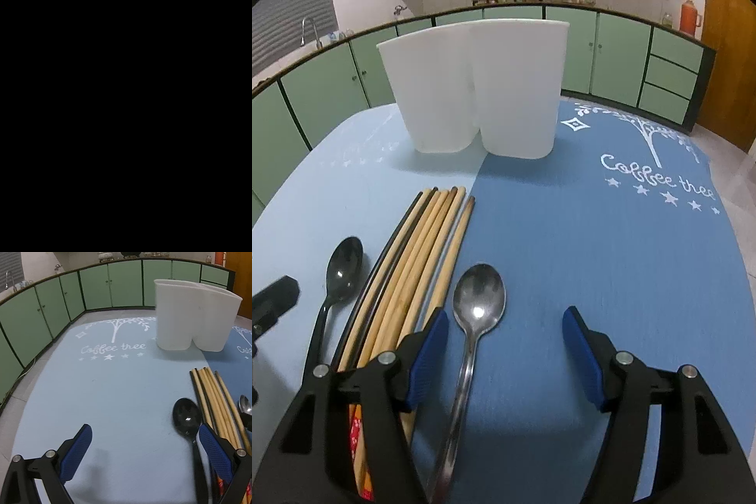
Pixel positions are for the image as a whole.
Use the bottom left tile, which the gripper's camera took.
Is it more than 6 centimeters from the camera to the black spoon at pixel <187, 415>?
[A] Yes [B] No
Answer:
[A] Yes
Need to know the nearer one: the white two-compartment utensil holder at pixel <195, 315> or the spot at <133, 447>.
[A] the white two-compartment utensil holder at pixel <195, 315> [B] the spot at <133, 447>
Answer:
[B] the spot at <133, 447>
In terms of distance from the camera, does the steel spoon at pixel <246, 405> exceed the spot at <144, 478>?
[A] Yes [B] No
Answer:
[A] Yes
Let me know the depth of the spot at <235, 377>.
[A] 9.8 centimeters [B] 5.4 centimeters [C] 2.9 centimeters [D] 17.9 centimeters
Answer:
[D] 17.9 centimeters
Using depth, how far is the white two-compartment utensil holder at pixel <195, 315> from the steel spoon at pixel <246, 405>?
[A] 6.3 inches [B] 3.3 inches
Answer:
[A] 6.3 inches
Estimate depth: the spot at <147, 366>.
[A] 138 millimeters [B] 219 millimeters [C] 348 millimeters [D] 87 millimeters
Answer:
[B] 219 millimeters
